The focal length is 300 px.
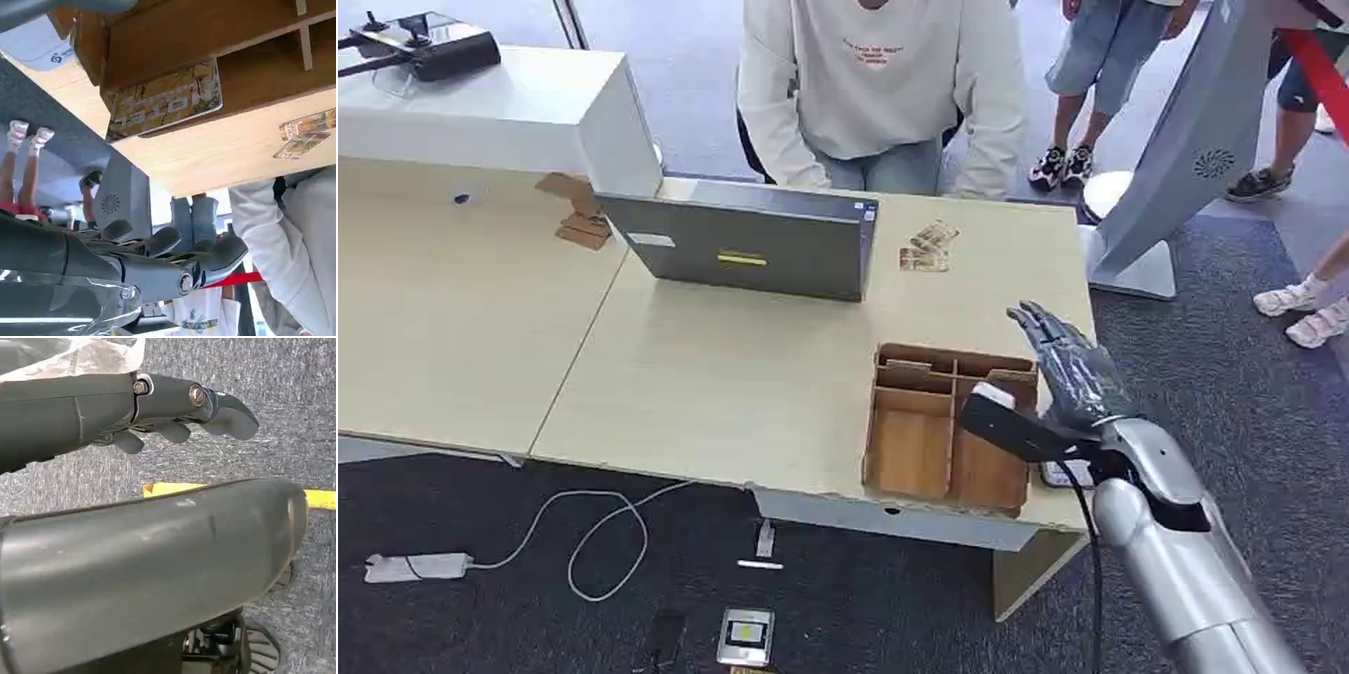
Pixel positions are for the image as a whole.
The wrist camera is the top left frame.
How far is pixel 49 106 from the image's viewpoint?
1481 millimetres

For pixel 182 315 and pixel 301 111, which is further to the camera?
pixel 182 315

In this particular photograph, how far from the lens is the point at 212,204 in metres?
1.819

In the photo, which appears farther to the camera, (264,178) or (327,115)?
(264,178)

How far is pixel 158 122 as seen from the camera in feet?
0.424

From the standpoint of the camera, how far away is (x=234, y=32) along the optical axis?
0.471 ft

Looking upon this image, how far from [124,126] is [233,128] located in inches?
12.67

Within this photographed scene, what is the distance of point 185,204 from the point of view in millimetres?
1842

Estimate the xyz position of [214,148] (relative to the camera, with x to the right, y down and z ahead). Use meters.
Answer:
(0.074, -0.031, 0.488)

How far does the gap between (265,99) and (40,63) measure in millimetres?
201

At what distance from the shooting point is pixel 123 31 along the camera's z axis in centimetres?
17.5

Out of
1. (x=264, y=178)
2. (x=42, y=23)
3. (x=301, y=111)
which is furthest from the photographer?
(x=264, y=178)

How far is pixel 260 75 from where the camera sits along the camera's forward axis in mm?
159

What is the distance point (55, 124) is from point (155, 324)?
3.630ft

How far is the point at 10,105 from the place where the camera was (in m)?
1.437

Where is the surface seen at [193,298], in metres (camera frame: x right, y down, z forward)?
(0.132, 0.681, 1.571)

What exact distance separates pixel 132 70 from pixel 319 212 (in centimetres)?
66.0
